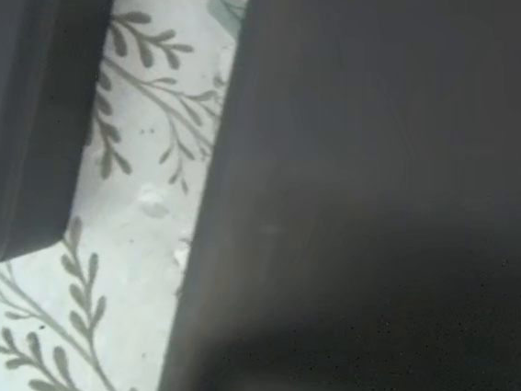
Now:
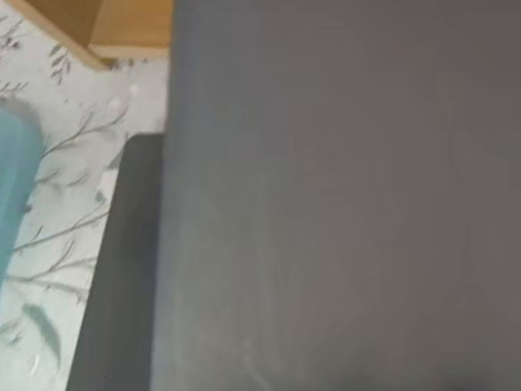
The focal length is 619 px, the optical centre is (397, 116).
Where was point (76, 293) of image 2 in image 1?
out of view
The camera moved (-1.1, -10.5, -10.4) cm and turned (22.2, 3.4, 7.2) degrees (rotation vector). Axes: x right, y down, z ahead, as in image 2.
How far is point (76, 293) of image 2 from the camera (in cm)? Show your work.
Same point in image 1: out of view, so can't triangulate
Depth by eye ~ 29.7 cm
